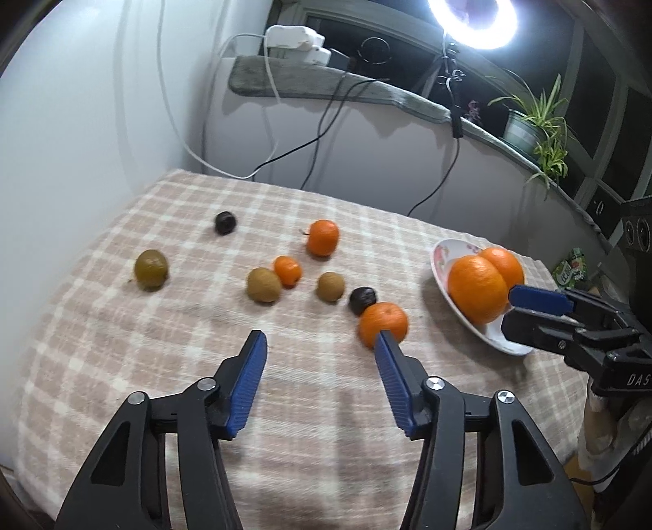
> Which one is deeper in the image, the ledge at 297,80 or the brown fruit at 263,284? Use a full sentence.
Between the brown fruit at 263,284 and the ledge at 297,80, the greater distance from the camera belongs to the ledge.
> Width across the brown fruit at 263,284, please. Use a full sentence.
The brown fruit at 263,284 has a width of 2.8 centimetres.
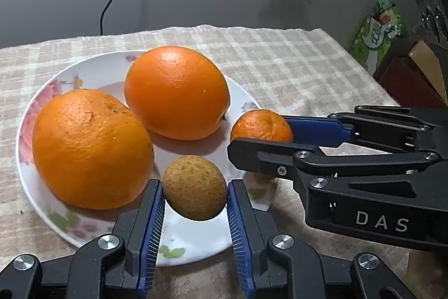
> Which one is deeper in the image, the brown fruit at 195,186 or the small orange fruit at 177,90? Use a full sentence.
Between the small orange fruit at 177,90 and the brown fruit at 195,186, the greater distance from the camera belongs to the small orange fruit.
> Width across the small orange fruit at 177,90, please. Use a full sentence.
The small orange fruit at 177,90 has a width of 7.2 centimetres.
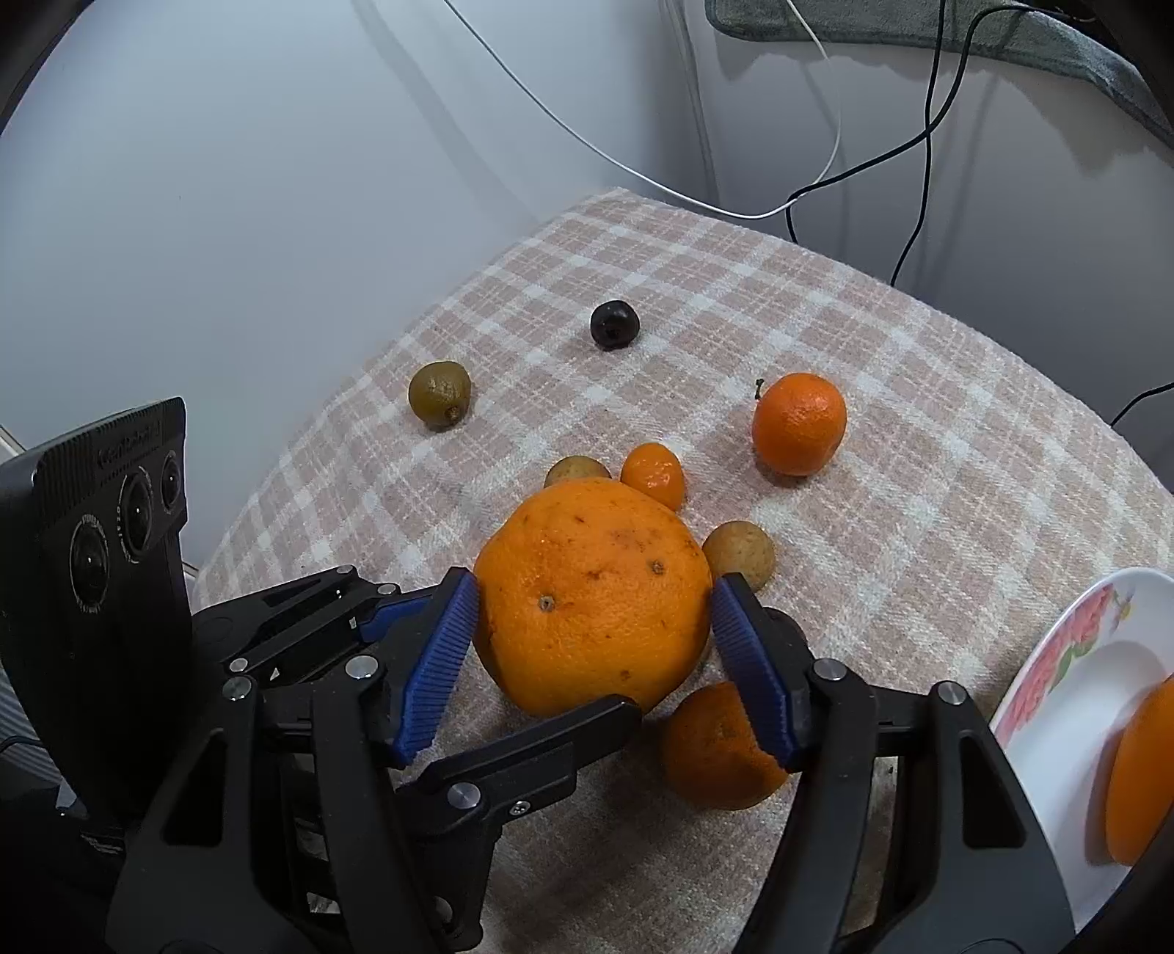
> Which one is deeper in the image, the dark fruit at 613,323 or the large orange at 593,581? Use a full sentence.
Between the large orange at 593,581 and the dark fruit at 613,323, the greater distance from the camera belongs to the dark fruit.
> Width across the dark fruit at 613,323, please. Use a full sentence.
The dark fruit at 613,323 has a width of 2.4 centimetres.
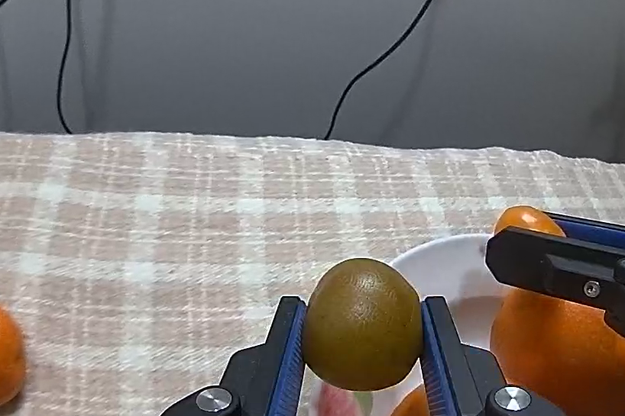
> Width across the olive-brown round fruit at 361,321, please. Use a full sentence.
The olive-brown round fruit at 361,321 has a width of 2.8 centimetres.
